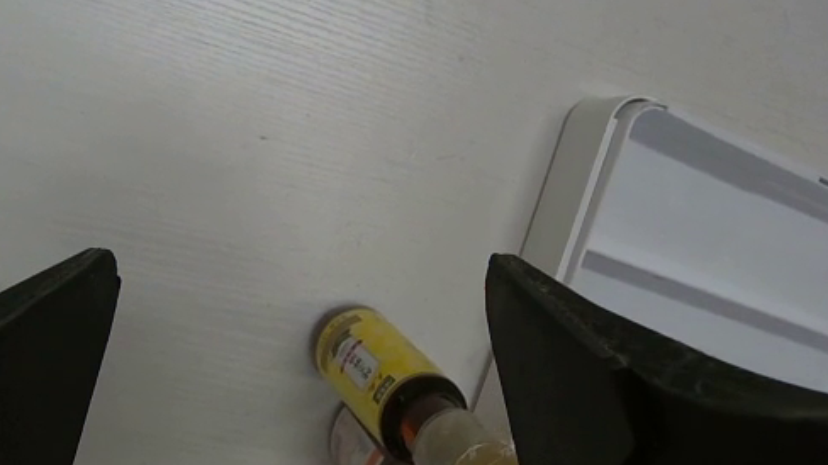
How far forward must the end effector still travel before its fingertips draw even with the white tray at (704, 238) in centimeters? Leave out the unit.
15.4

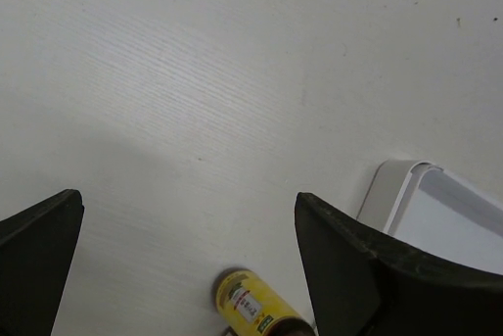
How far forward must the end effector still travel before its fingertips draw even with the white tray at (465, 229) in centimeters? Leave out the unit.
10.6

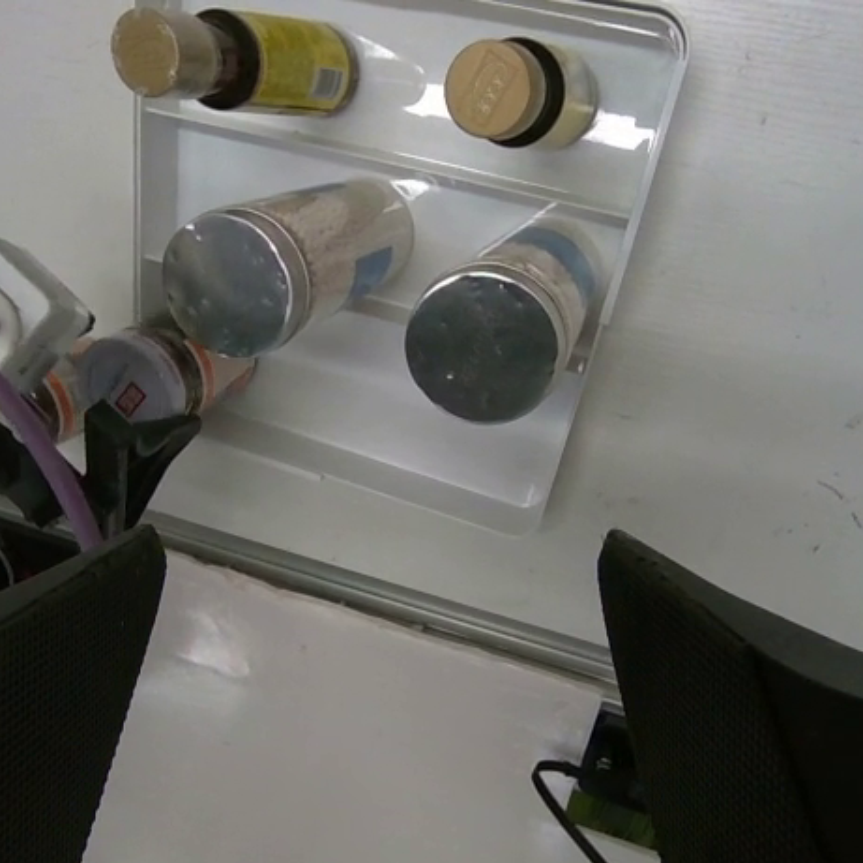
How far forward must the end effector still travel before its fingertips draw even with the tan cap at (495, 88) in centimeters? Leave out the unit.
14.9

